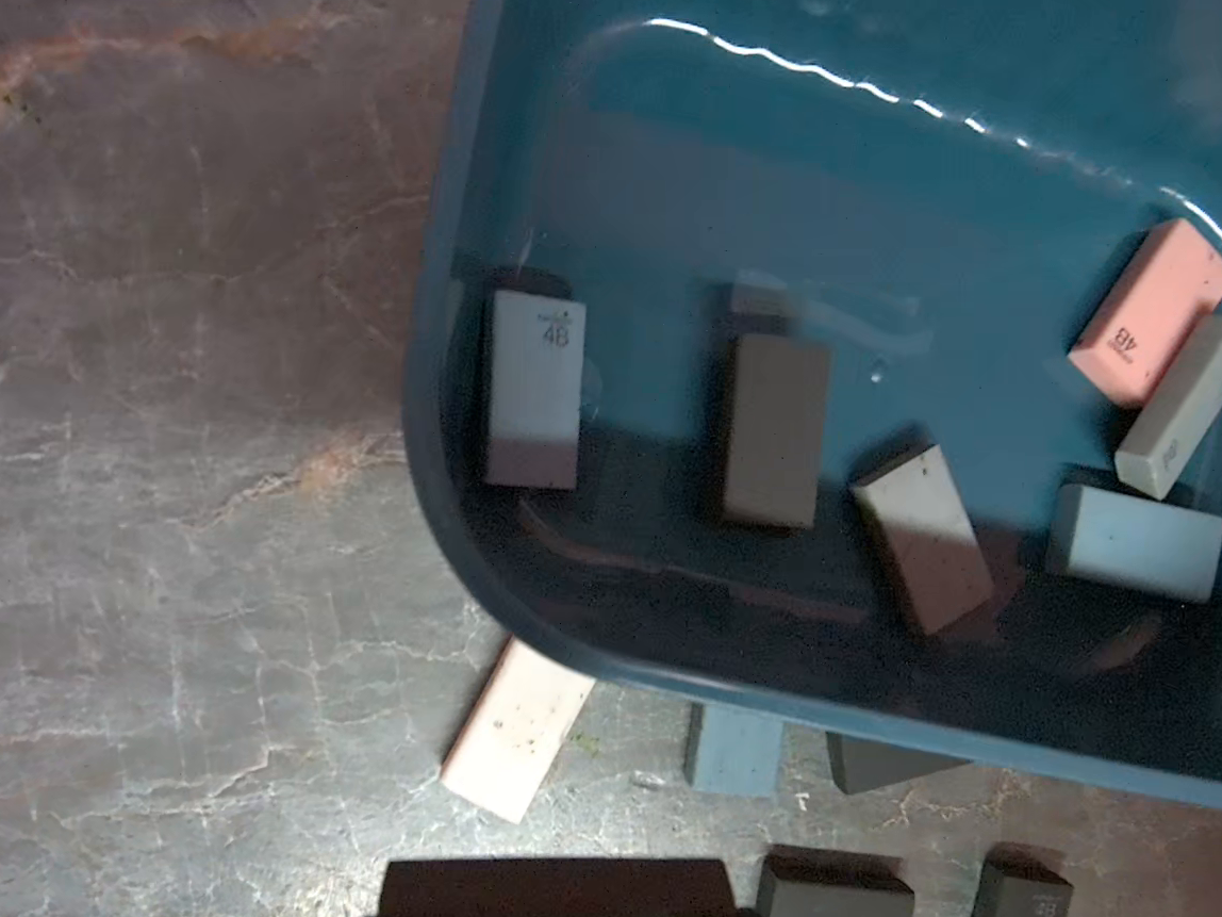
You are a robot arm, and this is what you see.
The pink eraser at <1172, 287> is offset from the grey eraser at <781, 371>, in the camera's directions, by 11.7 centimetres right, 2.8 centimetres up and 2.3 centimetres forward.
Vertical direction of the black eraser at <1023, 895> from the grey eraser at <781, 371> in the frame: down
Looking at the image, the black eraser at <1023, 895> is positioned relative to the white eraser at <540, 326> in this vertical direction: down.
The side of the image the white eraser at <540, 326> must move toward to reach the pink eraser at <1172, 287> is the right.
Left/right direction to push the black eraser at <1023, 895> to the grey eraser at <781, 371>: left.
